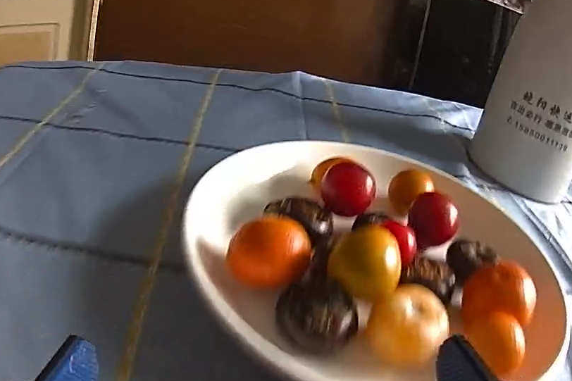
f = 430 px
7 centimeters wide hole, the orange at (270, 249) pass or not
yes
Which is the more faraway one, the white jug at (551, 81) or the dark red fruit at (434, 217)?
The white jug is more distant.
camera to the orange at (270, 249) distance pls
Estimated at 21.8 centimeters.
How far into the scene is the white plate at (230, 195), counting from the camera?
Somewhere near 29.1 centimeters.
